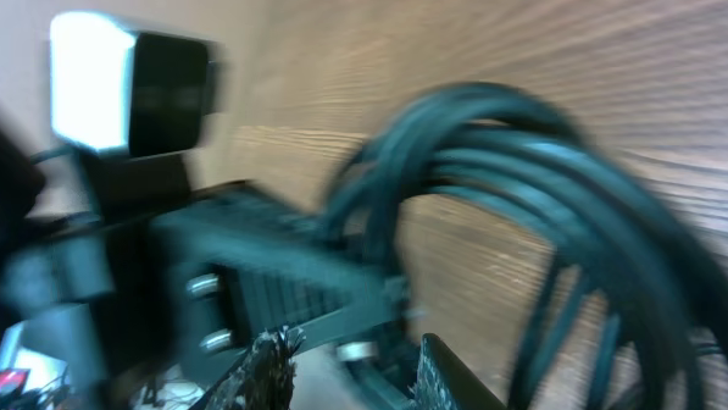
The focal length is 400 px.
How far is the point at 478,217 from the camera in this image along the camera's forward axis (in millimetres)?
307

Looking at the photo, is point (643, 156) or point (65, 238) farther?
point (643, 156)

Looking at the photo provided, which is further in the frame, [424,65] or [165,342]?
[424,65]

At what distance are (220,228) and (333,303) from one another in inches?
1.71

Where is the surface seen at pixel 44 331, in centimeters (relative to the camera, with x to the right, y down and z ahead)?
(-9.9, 3.9, 12.1)

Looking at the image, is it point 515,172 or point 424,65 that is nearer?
point 515,172

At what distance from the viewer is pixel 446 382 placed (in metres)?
0.07

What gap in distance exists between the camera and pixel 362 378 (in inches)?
5.23

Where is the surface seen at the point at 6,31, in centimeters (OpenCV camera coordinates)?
(-56.8, -27.6, 61.8)

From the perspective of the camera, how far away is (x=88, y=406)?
12.1 cm

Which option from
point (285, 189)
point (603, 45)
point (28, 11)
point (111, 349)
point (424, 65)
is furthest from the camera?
point (28, 11)

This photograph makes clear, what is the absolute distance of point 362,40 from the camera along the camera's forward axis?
20.42 inches

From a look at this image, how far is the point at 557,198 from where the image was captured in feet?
0.32

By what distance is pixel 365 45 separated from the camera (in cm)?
50.9

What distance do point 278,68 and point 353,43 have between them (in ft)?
0.81

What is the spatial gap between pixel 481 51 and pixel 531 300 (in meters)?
0.22

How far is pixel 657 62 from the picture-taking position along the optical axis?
0.24 metres

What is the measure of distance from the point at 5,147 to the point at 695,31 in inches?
13.69

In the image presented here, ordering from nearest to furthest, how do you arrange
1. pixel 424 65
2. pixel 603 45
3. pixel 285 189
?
pixel 603 45, pixel 424 65, pixel 285 189

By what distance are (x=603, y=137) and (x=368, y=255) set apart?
0.20m

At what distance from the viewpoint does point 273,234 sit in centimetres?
13.0

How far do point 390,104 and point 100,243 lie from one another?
357 millimetres

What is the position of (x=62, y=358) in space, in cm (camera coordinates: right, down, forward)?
(-9.3, 4.7, 11.9)
